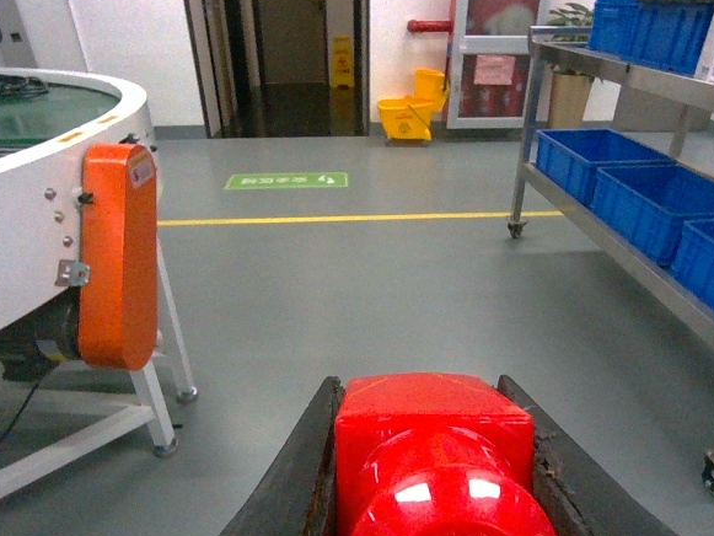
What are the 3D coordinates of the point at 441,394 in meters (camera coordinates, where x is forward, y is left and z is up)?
(0.083, -0.014, -0.022)

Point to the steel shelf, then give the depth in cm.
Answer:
(616, 71), 157.2 cm

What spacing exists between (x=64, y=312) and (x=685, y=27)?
176.7 cm

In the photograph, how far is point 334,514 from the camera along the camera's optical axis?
7.4cm

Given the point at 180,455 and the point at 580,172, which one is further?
the point at 580,172

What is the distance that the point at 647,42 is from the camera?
160.7 centimetres

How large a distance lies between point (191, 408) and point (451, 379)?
5.081ft

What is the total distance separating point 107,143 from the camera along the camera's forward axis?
3.414ft

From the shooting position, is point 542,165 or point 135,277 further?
point 542,165

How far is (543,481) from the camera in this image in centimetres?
7.3

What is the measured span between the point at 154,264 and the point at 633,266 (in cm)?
133.3

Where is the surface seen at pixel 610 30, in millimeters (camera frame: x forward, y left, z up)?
(1831, -942, 886)

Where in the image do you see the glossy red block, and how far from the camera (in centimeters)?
[436,473], 6.5 centimeters

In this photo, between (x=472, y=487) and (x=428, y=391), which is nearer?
(x=472, y=487)

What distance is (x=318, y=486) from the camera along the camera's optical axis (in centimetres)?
6.7

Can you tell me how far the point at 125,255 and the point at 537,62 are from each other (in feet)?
6.040

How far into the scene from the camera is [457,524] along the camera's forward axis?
0.195ft

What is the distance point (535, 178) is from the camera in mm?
2159

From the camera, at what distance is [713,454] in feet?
3.860
